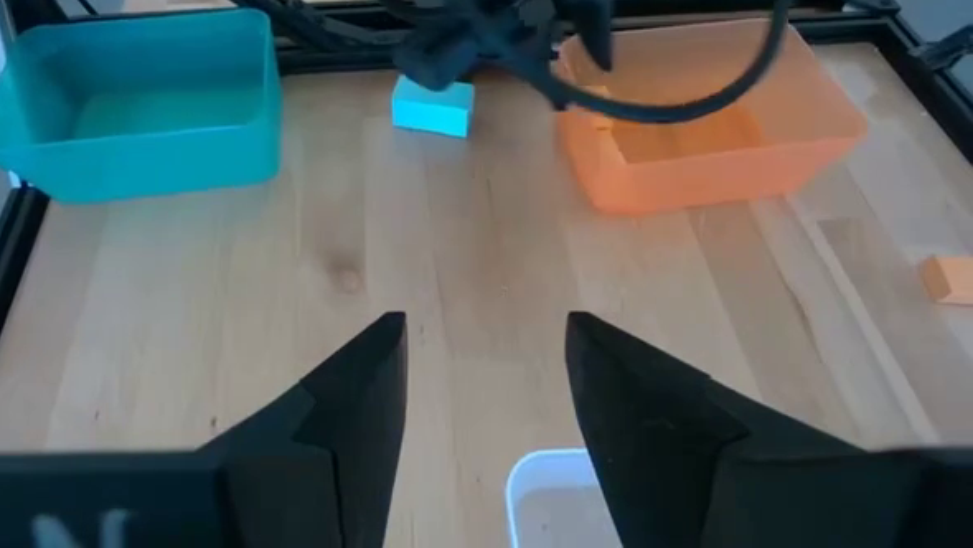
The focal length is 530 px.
Question: With the gripper at the image centre, which of its sides is more likely to bump the small orange wooden block at (945, 269), right or left?
Answer: Right.

Question: Would the small orange wooden block at (945, 269) be cut away before the middle if you cropped the photo bit by bit from its left side?
Answer: No.

